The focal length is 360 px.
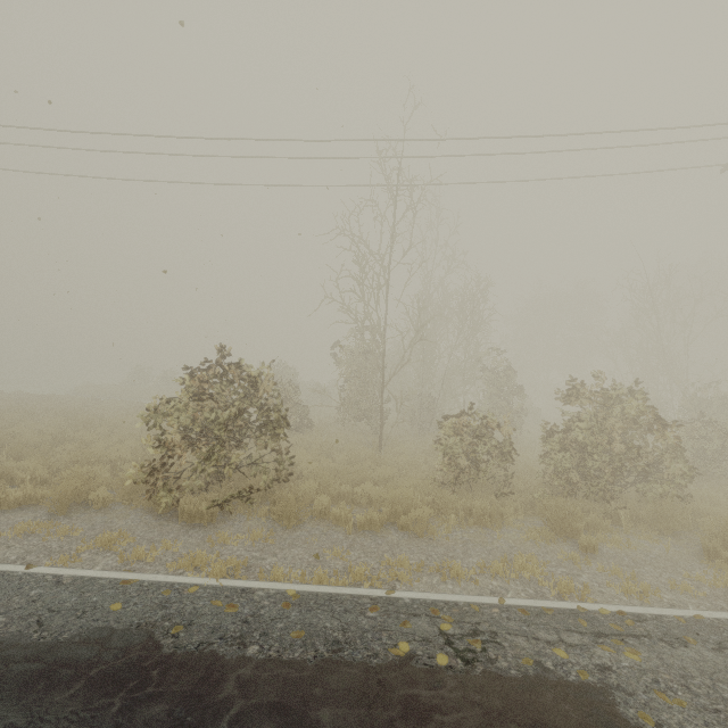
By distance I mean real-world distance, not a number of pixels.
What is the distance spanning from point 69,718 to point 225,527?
4055 millimetres

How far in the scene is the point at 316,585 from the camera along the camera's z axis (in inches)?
191

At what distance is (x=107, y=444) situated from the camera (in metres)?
12.3

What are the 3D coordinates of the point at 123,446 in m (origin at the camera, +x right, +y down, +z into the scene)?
(-7.14, 2.45, 10.80)

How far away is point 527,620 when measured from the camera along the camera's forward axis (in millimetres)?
4332

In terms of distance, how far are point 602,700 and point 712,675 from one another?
1.41 meters

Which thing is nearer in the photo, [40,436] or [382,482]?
[382,482]

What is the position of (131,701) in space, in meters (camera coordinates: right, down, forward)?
(-1.86, 2.70, 2.92)

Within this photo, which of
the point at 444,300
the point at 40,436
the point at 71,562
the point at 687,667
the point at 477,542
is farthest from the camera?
the point at 444,300

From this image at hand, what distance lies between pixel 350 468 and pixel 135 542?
18.7ft

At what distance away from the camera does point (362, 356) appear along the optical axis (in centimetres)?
1717

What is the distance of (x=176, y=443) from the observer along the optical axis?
7.14m

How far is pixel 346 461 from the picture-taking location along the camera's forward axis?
1150 centimetres

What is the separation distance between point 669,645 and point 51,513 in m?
9.71

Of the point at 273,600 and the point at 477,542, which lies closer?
the point at 273,600

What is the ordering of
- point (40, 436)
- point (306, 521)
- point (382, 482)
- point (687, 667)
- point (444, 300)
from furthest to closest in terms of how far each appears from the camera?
point (444, 300) → point (40, 436) → point (382, 482) → point (306, 521) → point (687, 667)

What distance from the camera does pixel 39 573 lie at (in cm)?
469

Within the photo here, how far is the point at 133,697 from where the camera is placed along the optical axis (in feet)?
9.68

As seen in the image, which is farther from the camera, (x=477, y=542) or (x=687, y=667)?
(x=477, y=542)

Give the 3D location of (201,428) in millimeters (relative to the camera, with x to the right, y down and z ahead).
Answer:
(-3409, 1352, 7656)
